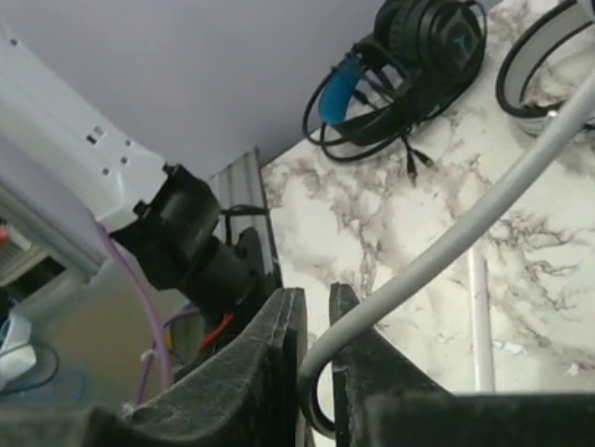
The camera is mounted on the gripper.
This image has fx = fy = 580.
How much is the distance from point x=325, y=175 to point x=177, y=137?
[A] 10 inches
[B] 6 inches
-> [A]
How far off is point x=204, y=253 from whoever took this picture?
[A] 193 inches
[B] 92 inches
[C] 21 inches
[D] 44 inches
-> [C]
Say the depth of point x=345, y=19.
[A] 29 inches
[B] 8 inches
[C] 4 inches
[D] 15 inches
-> [A]
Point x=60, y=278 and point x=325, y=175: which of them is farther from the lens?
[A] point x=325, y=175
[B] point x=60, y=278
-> [B]
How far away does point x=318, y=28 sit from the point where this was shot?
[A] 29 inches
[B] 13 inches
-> [A]
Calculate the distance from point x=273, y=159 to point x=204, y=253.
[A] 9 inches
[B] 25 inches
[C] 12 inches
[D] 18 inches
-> [C]
